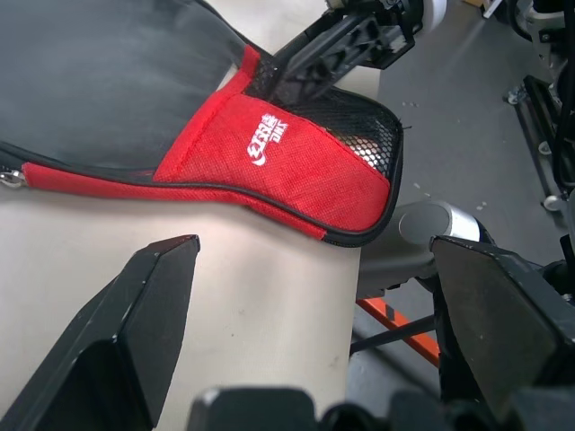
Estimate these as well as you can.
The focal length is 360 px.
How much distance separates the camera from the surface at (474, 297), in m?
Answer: Its depth is about 0.083 meters.
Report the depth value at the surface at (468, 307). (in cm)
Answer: It's about 8.5 centimeters away.
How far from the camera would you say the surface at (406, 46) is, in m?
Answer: It's 0.215 meters away.
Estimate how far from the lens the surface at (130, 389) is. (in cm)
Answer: Close to 6.4 centimeters.
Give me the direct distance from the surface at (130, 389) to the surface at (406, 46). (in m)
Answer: Approximately 0.226 meters.
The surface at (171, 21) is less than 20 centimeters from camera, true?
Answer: No
